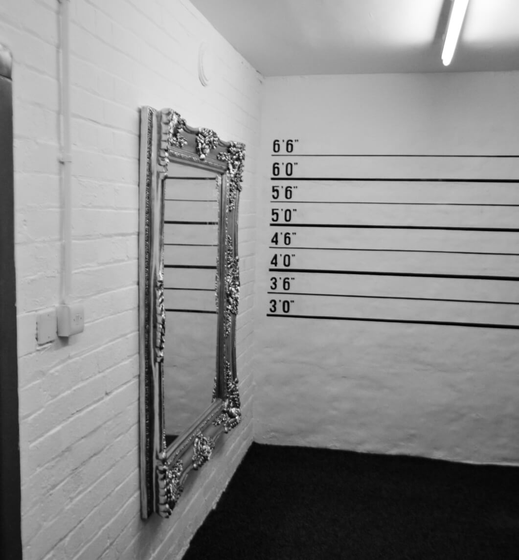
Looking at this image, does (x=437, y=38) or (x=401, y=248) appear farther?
(x=401, y=248)

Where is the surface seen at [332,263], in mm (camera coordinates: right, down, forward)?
(515, -116, 4246)

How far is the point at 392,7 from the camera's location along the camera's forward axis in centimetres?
279

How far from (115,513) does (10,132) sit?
4.79 feet

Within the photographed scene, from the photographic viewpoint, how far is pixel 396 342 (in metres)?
4.26

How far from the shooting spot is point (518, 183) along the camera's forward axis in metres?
4.03

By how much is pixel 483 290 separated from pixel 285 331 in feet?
4.59

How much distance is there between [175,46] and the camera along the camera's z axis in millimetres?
2652

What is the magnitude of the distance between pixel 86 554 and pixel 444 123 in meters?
3.38

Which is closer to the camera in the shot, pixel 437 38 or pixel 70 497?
pixel 70 497

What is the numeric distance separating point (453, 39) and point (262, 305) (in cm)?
220

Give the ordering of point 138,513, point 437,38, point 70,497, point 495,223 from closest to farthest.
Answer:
point 70,497
point 138,513
point 437,38
point 495,223

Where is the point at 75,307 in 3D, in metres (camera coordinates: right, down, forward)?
(-0.58, 0.09, 1.89)

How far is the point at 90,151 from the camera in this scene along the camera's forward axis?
77.8 inches

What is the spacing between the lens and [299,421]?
14.5 ft

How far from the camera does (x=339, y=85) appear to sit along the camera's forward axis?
13.6 feet

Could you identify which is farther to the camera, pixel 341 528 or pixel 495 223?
pixel 495 223

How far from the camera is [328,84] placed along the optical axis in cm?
416

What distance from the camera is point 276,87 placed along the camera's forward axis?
13.8 feet

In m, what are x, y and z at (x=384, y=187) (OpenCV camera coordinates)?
(0.86, -0.64, 4.16)

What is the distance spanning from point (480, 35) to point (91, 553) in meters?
3.05

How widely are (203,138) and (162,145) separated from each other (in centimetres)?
47

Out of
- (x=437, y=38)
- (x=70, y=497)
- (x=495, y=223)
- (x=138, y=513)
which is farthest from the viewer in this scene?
(x=495, y=223)
